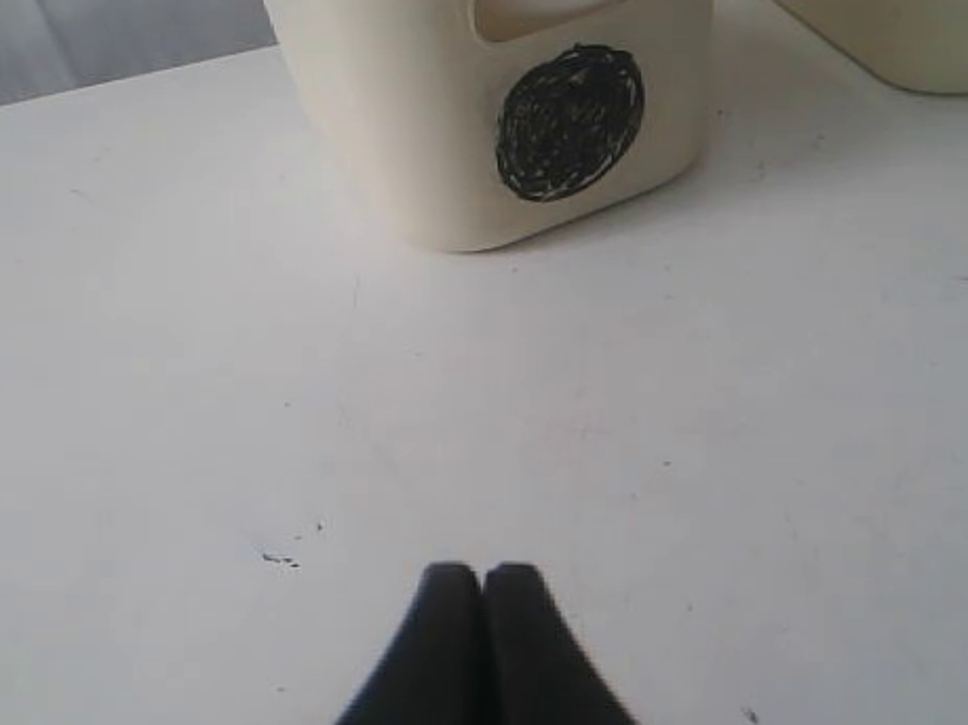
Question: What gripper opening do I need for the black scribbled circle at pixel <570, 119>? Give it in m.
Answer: 0.068 m.

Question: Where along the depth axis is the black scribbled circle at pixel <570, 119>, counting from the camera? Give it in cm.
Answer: 42.0 cm.

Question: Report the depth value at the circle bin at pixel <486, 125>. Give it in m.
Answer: 0.408 m.

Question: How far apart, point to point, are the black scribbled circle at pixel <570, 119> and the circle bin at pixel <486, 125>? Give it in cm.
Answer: 3.7 cm.

